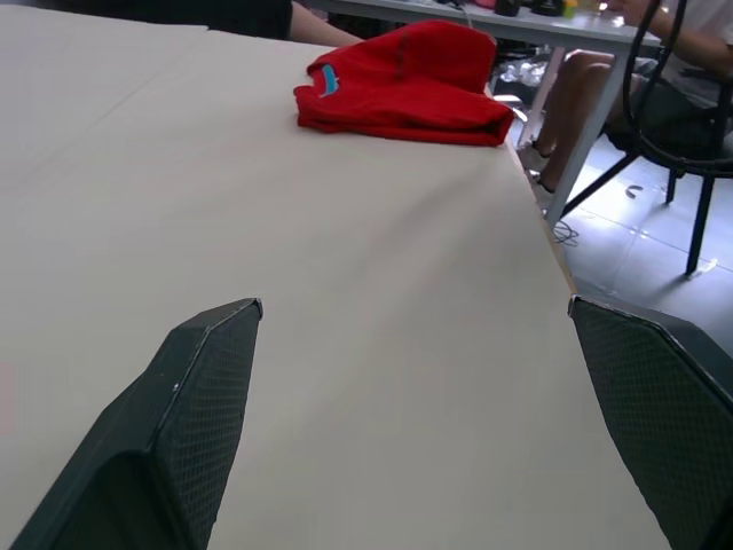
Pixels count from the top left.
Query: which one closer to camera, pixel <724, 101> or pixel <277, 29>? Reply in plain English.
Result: Pixel <277, 29> is nearer.
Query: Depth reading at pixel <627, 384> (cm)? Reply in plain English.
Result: I'd estimate 7.9 centimeters.
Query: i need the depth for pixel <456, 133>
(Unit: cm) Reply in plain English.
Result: I'd say 45.9 centimeters.
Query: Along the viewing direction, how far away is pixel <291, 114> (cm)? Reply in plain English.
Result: Estimated at 47.9 centimeters.
